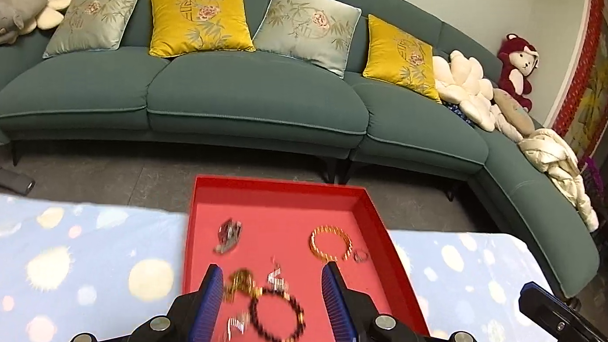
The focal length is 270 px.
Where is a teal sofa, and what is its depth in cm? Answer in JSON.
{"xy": [246, 98], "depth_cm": 74.8}
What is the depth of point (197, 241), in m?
0.32
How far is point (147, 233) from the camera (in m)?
0.31
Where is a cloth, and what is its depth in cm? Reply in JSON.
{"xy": [53, 287], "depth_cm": 22.1}
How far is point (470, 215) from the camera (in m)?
1.19
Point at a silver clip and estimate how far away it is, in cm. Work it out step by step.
Location: (228, 236)
Endpoints: (224, 254), (232, 219)
Size in pixels = √((232 − 224)² + (254 − 219)²) = 36 px
Physical size ≈ 4.4 cm
Distance from the camera = focal length × physical size ÷ size in pixels = 270 × 4.4 ÷ 36 = 33.0 cm
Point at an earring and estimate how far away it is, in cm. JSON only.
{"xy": [279, 280], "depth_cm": 30.2}
